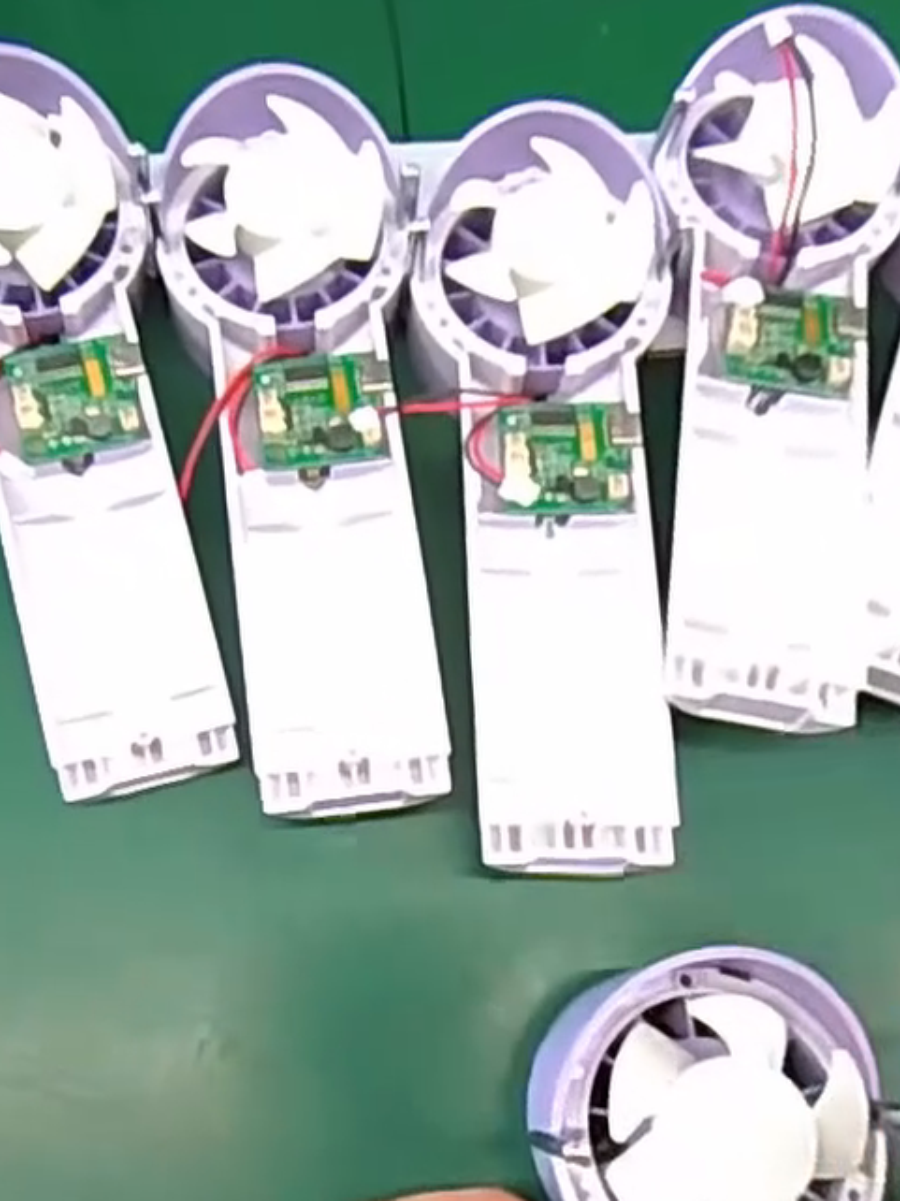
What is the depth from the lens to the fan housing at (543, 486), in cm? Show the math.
Edges: (538, 99), (552, 877)
True span parallel to the image plane: about 17.8 cm
Span in pixels = sqrt((552 - 538)^2 + (877 - 99)^2) = 778 px
Focal length: about 1230 px
Depth = focal length * true span / span in pixels = 1230 * 17.8 / 778 = 28.1 cm
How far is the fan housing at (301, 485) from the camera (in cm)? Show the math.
Edges: (273, 63), (324, 820)
True span parallel to the image plane: about 17.7 cm
Span in pixels = sqrt((324 - 273)^2 + (820 - 63)^2) = 759 px
Depth = focal length * true span / span in pixels = 1230 * 17.7 / 759 = 28.7 cm
